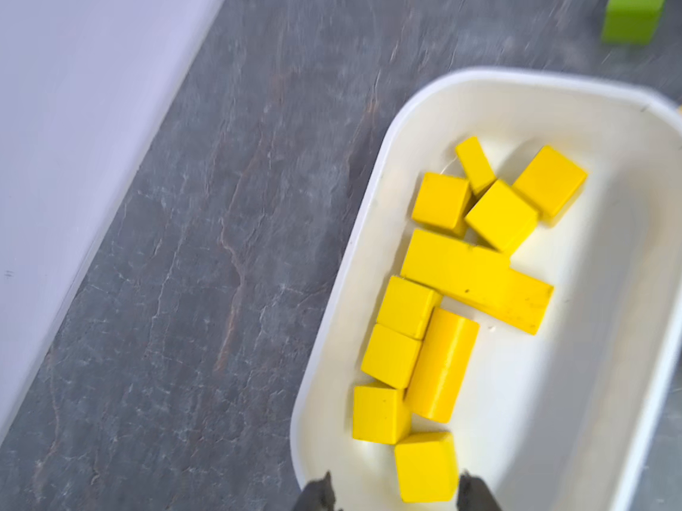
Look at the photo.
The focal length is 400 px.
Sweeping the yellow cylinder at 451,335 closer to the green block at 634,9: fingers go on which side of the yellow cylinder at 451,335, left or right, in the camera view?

Left

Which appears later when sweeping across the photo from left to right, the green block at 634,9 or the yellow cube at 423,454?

The green block

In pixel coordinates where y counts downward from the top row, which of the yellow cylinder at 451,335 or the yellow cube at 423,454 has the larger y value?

The yellow cube

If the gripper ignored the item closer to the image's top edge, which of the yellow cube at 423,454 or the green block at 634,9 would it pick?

The yellow cube

